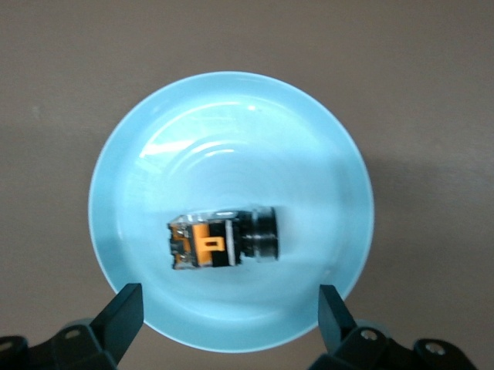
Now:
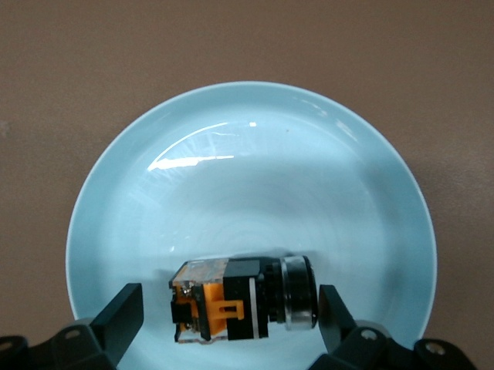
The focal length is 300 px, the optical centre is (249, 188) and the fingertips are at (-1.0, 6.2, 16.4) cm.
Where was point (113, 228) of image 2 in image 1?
[124, 189]
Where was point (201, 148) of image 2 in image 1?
[193, 125]
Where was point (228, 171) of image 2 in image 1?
[215, 145]
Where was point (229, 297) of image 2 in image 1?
[212, 234]
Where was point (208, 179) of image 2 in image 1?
[199, 151]
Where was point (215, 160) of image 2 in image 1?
[204, 135]
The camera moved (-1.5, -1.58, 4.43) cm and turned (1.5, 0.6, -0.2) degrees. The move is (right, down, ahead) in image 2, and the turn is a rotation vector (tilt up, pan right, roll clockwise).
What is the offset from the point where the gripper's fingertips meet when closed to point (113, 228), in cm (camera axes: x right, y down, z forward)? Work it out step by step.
Match in image 1: (124, 189)
Lens distortion: small
Without the rotation = (124, 189) rotated by (-1.5, -0.6, 0.2) degrees = (120, 196)
Disparity in y = 196 − 228 = -32 px
Pixels from centre = 196 − 188 = 8 px
Depth = (focal length × move down − pixels from centre × move ahead) / disparity = (300 × (-1.58) − 8 × 4.43) / (-32) = (-474 − 35.44) / (-32) = -509.44 / (-32) = 15.9 cm
Right of the camera = (x − centre x) × depth / focal length = (113 − 249) × 15.9 / 300 = -7.2 cm
Down from the camera = (y − centre y) × depth / focal length = (228 − 188) × 15.9 / 300 = 2.1 cm
From the fingertips = (right, down, depth) − fingertips = (-7.2, 2.1, 15.9) − (-1.0, 6.2, 16.4) = (-6.2, -4.1, -0.5) cm
Would the fingertips close on that exact spot? no
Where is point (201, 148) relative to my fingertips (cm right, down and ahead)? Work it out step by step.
Match in image 1: (193, 125)
Lens distortion: small
Without the rotation = (193, 125) rotated by (-1.5, -0.6, 0.2) degrees = (190, 133)
Disparity in y = 133 − 148 = -15 px
Pixels from centre = 133 − 188 = -55 px
Depth = (focal length × move down − pixels from centre × move ahead) / disparity = (300 × (-1.58) − (-55) × 4.43) / (-15) = (-474 − (-243.65)) / (-15) = -230.35 / (-15) = 15.4 cm
Right of the camera = (x − centre x) × depth / focal length = (201 − 249) × 15.4 / 300 = -2.5 cm
Down from the camera = (y − centre y) × depth / focal length = (148 − 188) × 15.4 / 300 = -2.1 cm
From the fingertips = (right, down, depth) − fingertips = (-2.5, -2.1, 15.4) − (-1.0, 6.2, 16.4) = (-1.5, -8.3, -1.0) cm
Would the fingertips close on that exact spot? no
